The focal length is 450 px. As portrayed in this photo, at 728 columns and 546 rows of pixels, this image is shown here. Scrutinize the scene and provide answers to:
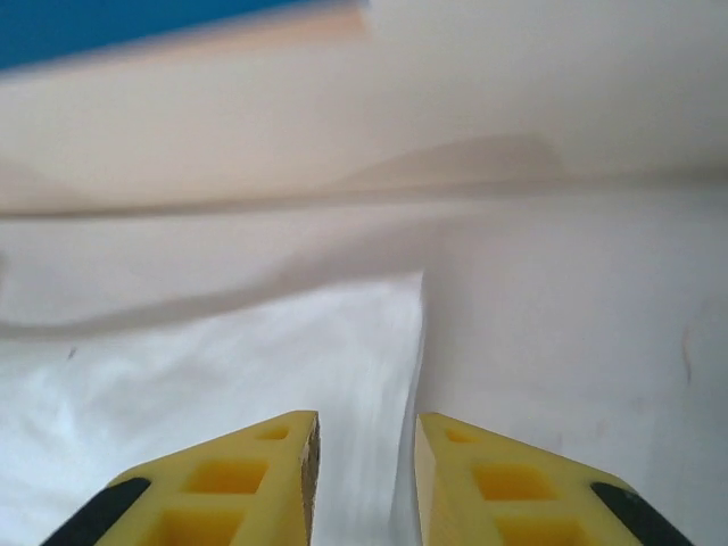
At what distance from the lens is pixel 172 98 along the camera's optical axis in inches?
8.96

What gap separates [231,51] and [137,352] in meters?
0.209

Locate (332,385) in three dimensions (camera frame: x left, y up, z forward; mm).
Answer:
(16, -63, 251)

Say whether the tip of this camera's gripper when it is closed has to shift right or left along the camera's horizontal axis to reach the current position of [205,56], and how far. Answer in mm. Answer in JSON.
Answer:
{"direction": "left", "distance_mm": 72}

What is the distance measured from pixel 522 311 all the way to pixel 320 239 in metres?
0.131

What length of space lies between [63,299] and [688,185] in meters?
0.424

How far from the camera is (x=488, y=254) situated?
0.819ft

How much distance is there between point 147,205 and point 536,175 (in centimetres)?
28.0

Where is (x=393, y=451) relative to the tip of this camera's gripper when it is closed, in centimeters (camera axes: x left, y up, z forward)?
(-1.5, -5.8, 13.5)

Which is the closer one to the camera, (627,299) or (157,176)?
(627,299)

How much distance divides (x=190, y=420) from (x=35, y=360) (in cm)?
15.3

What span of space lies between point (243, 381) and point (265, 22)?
0.193 metres

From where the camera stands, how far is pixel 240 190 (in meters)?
0.306

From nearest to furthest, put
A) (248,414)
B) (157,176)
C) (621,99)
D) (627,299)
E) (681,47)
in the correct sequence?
1. (681,47)
2. (621,99)
3. (627,299)
4. (248,414)
5. (157,176)

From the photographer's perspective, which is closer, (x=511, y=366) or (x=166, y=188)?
(x=511, y=366)

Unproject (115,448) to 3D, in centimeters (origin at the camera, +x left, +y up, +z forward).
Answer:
(15.7, -11.2, 28.1)

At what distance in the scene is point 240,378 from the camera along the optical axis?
10.69 inches

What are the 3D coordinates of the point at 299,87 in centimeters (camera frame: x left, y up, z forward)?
(2.9, 8.7, 20.9)

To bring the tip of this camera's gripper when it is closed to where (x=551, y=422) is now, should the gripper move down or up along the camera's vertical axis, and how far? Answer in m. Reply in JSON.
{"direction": "down", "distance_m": 0.037}

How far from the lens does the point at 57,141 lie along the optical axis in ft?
0.917

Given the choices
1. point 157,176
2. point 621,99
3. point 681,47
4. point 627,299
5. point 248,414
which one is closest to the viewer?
point 681,47

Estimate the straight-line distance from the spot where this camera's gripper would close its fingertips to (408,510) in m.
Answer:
0.149

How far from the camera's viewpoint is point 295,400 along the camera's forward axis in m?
0.255

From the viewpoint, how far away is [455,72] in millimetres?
189

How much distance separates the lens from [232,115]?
0.234m

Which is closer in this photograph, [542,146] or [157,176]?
[542,146]

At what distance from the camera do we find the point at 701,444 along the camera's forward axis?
18.9cm
